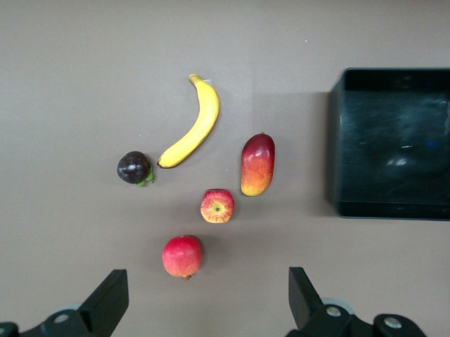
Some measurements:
Q: If a laser dot intended for the red pomegranate fell on the red-yellow mango, would the dot be off to the left or right of where it should be?
A: right
Q: Counting pixel rows from the top of the image, which of the red pomegranate or the dark purple mangosteen has the higher row index?
A: the red pomegranate
Q: When passing the red pomegranate over to the red-yellow mango, does the object travel rightward in the photo?
A: yes
Q: If the image were rotated 180 degrees, which side would the dark purple mangosteen be on, left or right?
A: right
Q: If the two vertical halves of the frame changed places, would the dark purple mangosteen be found to the left of the centre line?
A: no
